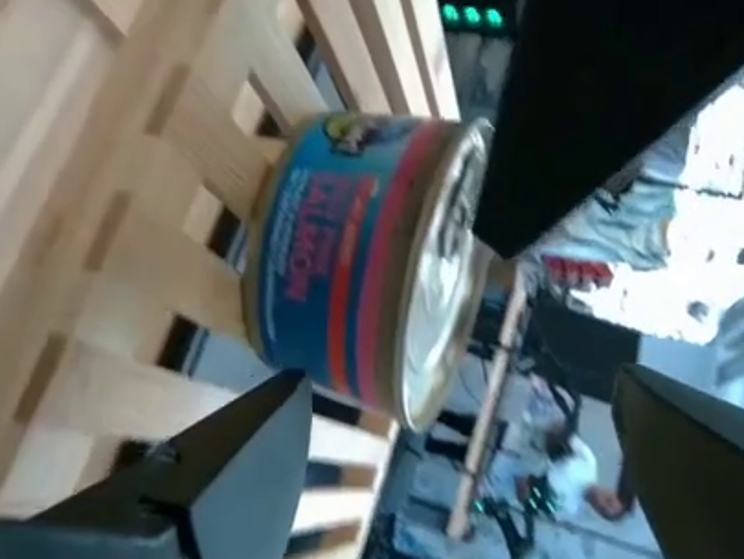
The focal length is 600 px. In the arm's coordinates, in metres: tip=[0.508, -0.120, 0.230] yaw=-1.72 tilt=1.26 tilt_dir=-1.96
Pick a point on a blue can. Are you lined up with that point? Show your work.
Blue can: pixel (355, 258)
Spot straight below the gripper: (168, 332)
Error right in the picture ≈ 0.028 m
Error up in the picture ≈ 0.008 m
Picture right, in the arm's axes = (cos(yaw), sin(yaw)) = (cos(-1.72), sin(-1.72)) = (-0.149, -0.989)
Picture up, in the arm's axes = (-sin(yaw), cos(yaw)) = (0.989, -0.149)
Move = error right × picture right + error up × picture up = 0.028 × (-0.149, -0.989) + 0.008 × (0.989, -0.149) = (0.004, -0.029) m
Goal = tip + move = (0.508, -0.120) + (0.004, -0.029) = (0.512, -0.149) m
Length of the move = √(0.004² + (-0.029)²) = 0.029 m
Lined up (within 0.02 m)? 0.029 ≥ 0.02, so no
